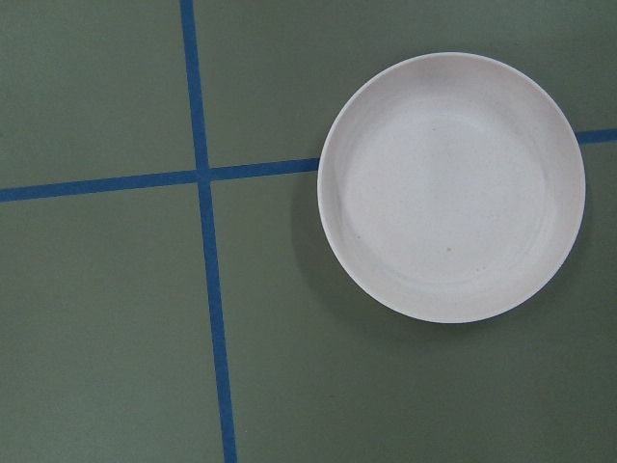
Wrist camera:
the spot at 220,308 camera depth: 353 millimetres
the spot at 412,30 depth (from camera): 359 millimetres
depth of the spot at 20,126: 349 millimetres
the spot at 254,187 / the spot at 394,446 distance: 233 millimetres
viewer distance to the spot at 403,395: 355 millimetres
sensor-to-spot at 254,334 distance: 353 millimetres
